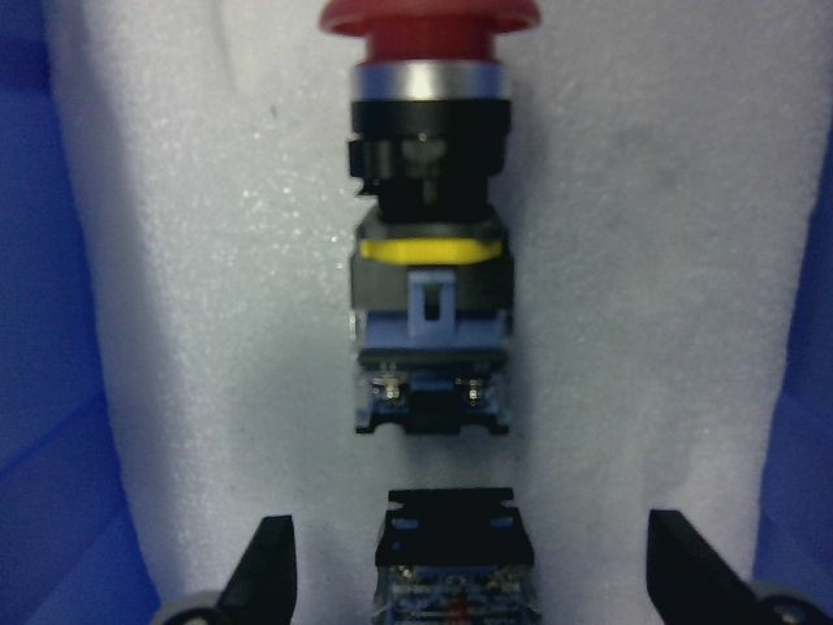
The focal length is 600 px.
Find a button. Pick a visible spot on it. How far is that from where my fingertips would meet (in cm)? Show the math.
Where the fingertips would meet: pixel (466, 531), depth ≈ 16.0 cm
Button: pixel (430, 21), depth ≈ 9.4 cm
Ahead = object depth - fingertip depth = 9.4 - 16.0 = -6.6 cm
Right of the fingertips ≈ -1.1 cm
Down from the fingertips ≈ -10.3 cm
Distance = √(ahead² + right² + down²) = √((-6.6)² + (-1.1)² + (-10.3)²) = 12.3 cm
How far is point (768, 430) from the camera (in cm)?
14.9
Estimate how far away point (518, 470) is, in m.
0.151
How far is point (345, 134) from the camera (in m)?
0.130
